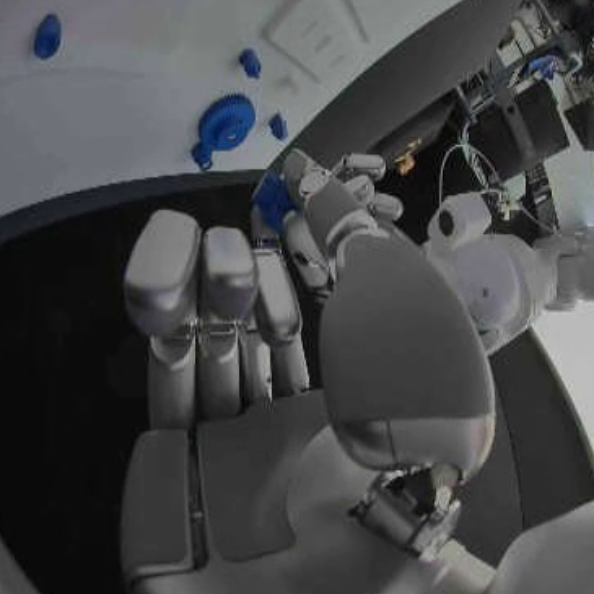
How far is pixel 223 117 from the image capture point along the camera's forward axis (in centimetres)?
17.2

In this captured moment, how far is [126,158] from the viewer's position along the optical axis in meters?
0.150

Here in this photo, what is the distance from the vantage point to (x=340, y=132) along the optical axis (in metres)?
0.388

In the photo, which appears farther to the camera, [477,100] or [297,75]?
[477,100]

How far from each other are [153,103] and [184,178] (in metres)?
0.126

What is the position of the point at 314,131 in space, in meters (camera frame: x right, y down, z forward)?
(0.029, -0.226, 0.329)

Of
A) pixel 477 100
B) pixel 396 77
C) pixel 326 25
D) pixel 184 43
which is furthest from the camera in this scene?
pixel 477 100

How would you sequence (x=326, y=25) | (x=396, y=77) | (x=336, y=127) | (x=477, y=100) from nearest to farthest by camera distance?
(x=326, y=25) < (x=396, y=77) < (x=336, y=127) < (x=477, y=100)

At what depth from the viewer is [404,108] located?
0.410m

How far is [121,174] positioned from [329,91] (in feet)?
0.854

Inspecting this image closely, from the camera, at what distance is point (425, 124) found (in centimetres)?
103.7

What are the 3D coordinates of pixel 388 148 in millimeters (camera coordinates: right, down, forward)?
(604, -778, 1238)

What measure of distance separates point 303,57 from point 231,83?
7.1 centimetres

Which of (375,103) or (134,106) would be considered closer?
(134,106)

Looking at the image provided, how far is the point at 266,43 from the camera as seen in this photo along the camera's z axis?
128 millimetres

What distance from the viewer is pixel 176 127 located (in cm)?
16.0

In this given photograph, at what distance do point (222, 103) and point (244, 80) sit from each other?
27 mm

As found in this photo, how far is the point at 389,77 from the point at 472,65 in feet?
1.073

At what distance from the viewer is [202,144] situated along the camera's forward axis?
0.192m

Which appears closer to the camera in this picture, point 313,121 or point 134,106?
point 134,106

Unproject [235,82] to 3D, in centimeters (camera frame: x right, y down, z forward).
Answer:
(-5.7, -15.0, 15.2)

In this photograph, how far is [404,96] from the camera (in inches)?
13.79

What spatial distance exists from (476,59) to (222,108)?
0.575 m
